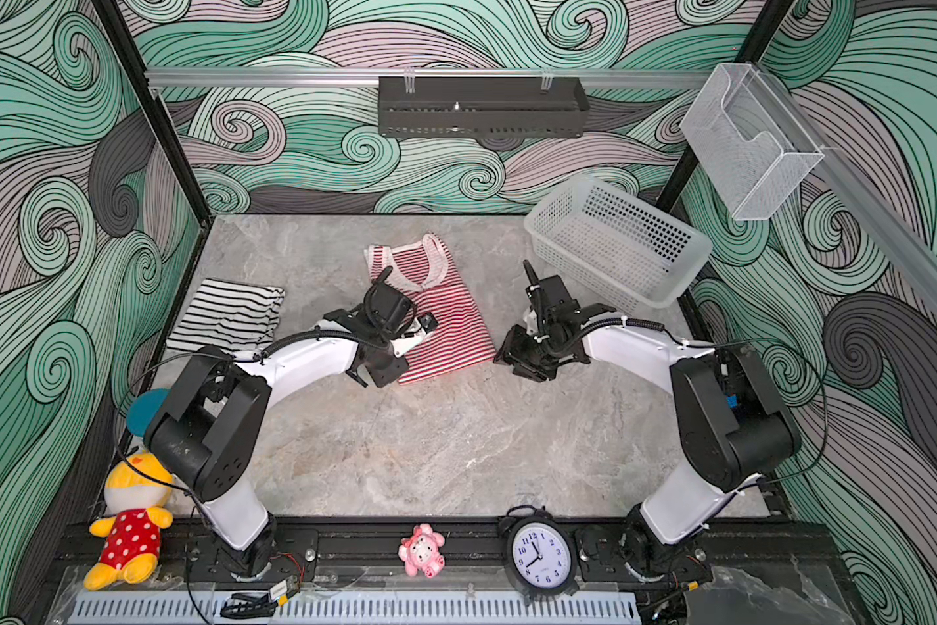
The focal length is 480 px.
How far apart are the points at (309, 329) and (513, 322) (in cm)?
55.3
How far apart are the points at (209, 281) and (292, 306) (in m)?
0.193
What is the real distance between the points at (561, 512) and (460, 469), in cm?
17.8
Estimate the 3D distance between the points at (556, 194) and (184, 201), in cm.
91.6
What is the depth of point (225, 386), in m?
0.509
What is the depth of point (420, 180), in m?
1.197
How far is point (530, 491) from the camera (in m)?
0.813
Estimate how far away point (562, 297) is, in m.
0.770
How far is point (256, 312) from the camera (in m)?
1.034
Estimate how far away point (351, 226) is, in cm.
121.9
